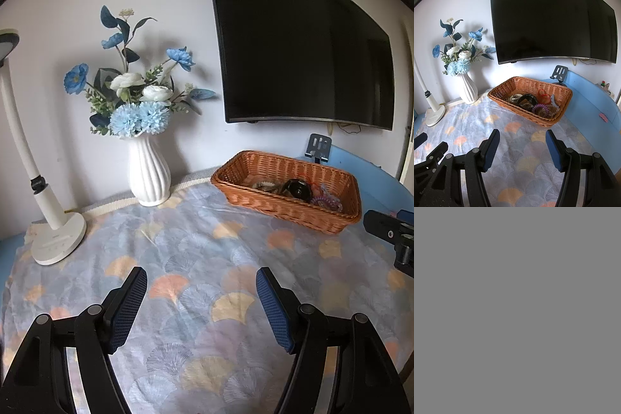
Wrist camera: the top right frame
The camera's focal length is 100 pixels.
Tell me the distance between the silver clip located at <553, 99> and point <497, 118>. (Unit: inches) My estimate is 8.7 in.
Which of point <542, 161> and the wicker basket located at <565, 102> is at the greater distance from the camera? The wicker basket located at <565, 102> lies farther out.
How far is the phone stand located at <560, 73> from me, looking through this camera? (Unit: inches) Roughly 17.2 in.
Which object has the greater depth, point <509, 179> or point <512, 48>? Point <512, 48> is the farther one.
